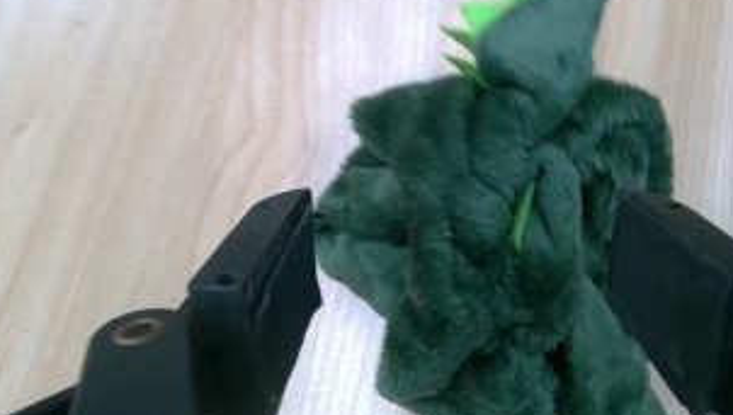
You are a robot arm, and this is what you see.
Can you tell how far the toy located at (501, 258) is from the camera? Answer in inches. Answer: 4 in
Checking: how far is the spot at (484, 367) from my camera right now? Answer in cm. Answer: 12 cm
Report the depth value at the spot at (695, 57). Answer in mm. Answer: 205 mm
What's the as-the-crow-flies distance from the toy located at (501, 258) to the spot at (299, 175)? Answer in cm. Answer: 13 cm
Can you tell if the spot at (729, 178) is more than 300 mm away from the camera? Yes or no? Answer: no
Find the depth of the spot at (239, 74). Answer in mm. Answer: 237 mm
